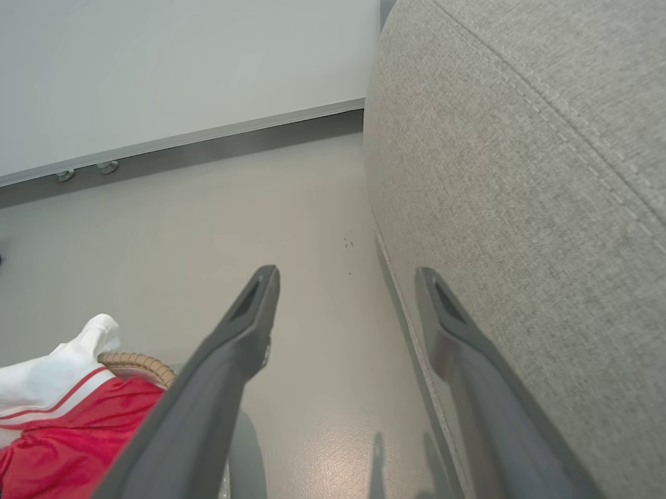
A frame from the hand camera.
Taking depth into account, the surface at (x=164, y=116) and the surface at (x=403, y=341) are 54.1 centimeters apart.
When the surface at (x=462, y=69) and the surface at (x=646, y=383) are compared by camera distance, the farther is the surface at (x=462, y=69).
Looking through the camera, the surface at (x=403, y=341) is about 42.8 centimeters away.
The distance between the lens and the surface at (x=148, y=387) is 28.8 centimeters.
